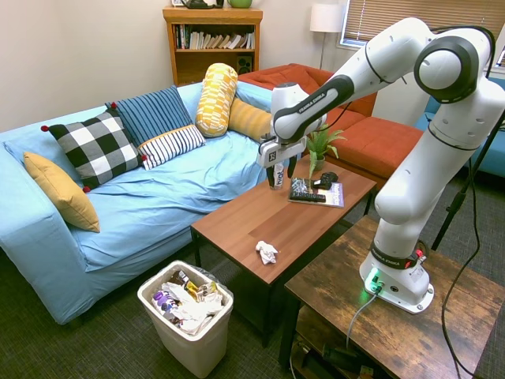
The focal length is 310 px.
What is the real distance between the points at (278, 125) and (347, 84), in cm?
21.4
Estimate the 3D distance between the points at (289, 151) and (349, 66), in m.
0.384
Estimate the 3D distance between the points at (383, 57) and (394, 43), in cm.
3.2
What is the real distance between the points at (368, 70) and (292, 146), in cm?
39.8
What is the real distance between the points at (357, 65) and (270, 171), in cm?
45.7
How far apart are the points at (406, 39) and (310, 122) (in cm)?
27.6
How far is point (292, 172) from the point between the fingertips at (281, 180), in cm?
5.0
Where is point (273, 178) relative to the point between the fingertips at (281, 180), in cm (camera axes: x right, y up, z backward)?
-3.2, 0.4, 5.3
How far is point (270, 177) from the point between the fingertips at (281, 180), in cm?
6.4
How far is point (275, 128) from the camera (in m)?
0.880
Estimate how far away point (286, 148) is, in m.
1.056
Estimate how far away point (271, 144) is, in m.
1.004
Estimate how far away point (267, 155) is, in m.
1.010
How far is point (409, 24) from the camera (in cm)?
63.9
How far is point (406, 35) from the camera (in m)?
0.641
